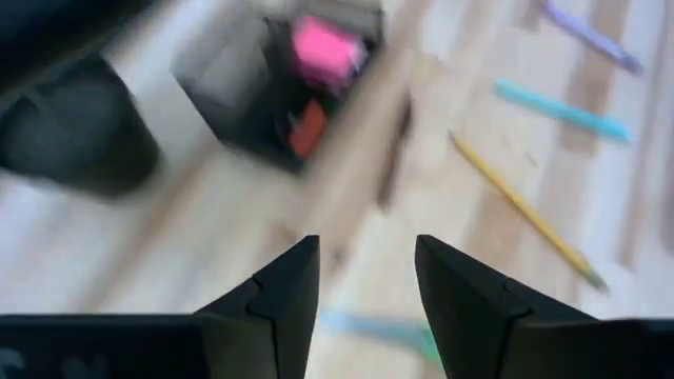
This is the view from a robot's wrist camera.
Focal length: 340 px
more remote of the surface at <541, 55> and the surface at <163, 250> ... the surface at <541, 55>
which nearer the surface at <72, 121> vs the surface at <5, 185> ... the surface at <72, 121>
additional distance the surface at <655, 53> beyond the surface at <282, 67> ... 53 millimeters
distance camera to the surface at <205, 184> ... 349 millimeters
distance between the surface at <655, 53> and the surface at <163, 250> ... 565 millimeters
